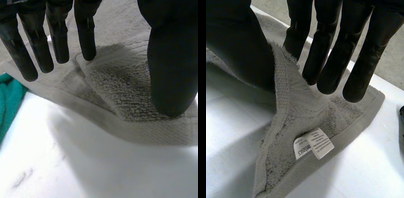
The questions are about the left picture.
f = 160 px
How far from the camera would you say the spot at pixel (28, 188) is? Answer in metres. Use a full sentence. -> From where the picture was taken, the spot at pixel (28, 188) is about 0.143 m away.
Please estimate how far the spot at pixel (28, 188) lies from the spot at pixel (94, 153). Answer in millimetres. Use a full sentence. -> The spot at pixel (28, 188) and the spot at pixel (94, 153) sit about 71 mm from each other.
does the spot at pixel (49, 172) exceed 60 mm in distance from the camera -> Yes
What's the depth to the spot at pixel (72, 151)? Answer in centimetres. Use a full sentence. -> The spot at pixel (72, 151) appears at a camera distance of 14.8 cm.
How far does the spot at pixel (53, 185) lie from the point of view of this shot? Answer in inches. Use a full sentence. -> Along the camera's viewing axis, the spot at pixel (53, 185) is 5.2 in out.
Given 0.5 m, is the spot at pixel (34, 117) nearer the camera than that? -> Yes
